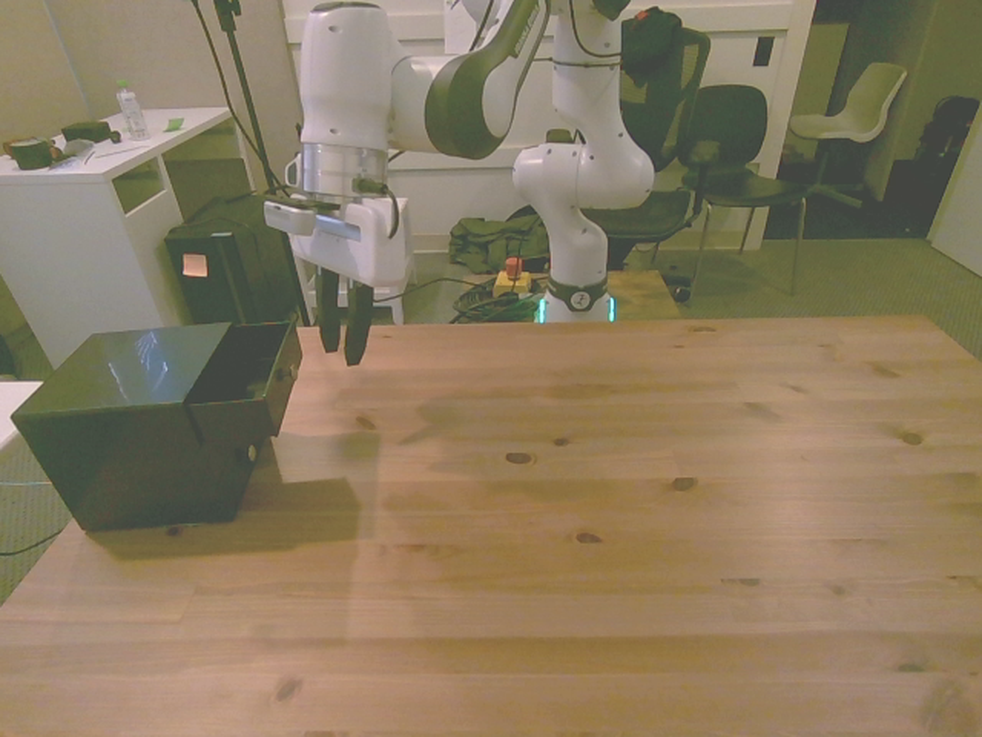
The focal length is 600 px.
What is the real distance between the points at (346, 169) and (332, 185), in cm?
2.0
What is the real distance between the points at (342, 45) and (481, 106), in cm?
13.5
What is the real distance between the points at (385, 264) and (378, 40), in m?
0.21
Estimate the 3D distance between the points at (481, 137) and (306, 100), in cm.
16.9
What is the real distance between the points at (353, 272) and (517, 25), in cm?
30.9
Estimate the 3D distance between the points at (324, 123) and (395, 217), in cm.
11.5
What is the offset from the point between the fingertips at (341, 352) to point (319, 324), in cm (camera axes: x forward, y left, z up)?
0.9, 2.7, 3.2
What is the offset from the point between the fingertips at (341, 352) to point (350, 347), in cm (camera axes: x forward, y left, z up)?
-4.0, -2.0, 0.4
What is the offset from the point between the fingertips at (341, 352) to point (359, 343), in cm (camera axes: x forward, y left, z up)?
-3.6, -2.9, 0.9
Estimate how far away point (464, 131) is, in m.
0.58
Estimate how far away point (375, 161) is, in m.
0.59
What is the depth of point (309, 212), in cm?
65.5
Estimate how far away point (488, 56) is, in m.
0.58
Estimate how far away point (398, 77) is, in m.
0.60
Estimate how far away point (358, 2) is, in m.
0.54
